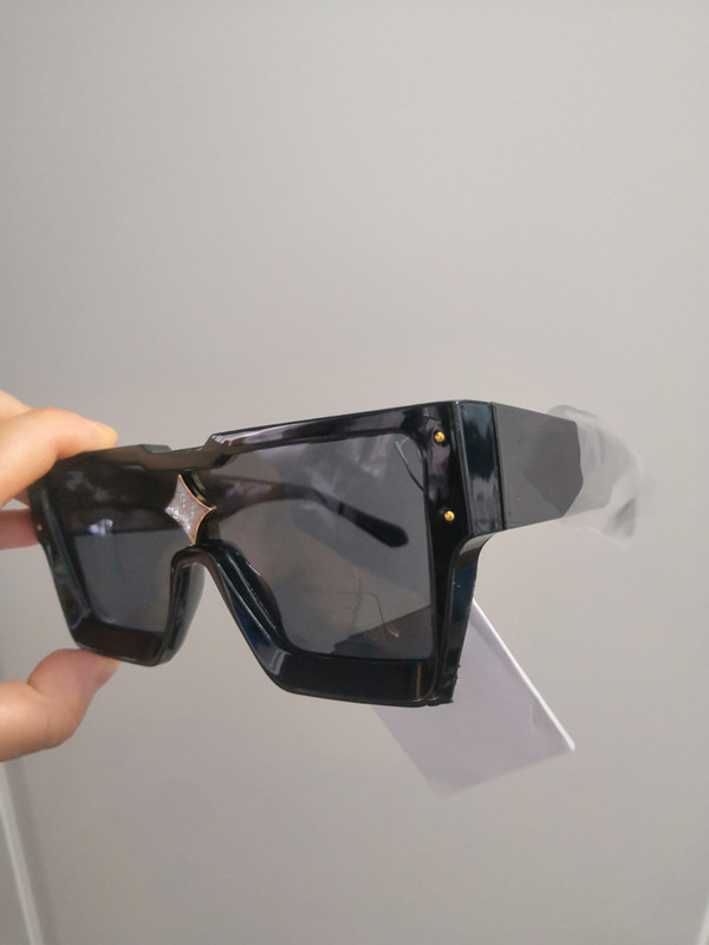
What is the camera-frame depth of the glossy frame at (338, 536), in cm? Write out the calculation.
Edges: (45, 557), (583, 484)
True size across the line of sight ≈ 16.4 cm
Size in pixels = √((583 − 45)² + (557 − 484)²) = 543 px
Focal length ≈ 740 px
Distance from the camera = focal length × true size / size in pixels = 740 × 16.4 / 543 = 22.3 cm
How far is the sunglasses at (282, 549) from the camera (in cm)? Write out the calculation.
Edges: (46, 559), (584, 482)
True size across the line of sight ≈ 16.5 cm
Size in pixels = √((584 − 46)² + (559 − 482)²) = 543 px
Distance from the camera = focal length × true size / size in pixels = 740 × 16.5 / 543 = 22.5 cm
